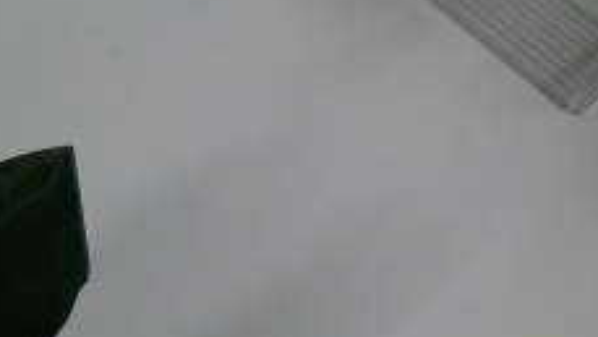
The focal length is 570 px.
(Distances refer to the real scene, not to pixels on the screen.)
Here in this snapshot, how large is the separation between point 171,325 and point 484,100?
0.689 ft

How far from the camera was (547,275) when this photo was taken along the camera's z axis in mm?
268

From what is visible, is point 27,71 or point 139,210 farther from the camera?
point 27,71

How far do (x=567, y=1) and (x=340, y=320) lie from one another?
28.8 centimetres

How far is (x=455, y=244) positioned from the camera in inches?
10.55

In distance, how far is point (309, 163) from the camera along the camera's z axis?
0.277 m

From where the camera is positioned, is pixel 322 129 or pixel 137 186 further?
pixel 322 129

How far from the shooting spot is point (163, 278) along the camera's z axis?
0.769 ft

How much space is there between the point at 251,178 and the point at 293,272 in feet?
0.162

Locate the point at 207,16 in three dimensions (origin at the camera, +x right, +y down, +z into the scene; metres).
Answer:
(-0.050, -0.084, 0.316)

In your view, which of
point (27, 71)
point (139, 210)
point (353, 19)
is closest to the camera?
point (139, 210)

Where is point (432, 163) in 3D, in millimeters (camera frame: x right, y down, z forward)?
(69, -3, 291)

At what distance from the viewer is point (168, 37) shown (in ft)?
0.996

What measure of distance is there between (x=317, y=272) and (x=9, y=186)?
0.597ft

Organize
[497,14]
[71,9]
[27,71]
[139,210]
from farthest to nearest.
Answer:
[497,14]
[71,9]
[27,71]
[139,210]

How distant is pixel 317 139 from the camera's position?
0.938 feet

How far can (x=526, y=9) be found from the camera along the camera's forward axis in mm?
372

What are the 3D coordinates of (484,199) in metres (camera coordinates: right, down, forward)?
(0.094, 0.016, 0.284)

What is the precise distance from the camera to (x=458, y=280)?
258 mm

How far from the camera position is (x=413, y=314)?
245 millimetres

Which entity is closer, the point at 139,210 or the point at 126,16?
the point at 139,210

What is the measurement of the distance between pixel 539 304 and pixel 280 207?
0.128m

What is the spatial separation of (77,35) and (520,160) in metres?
0.242
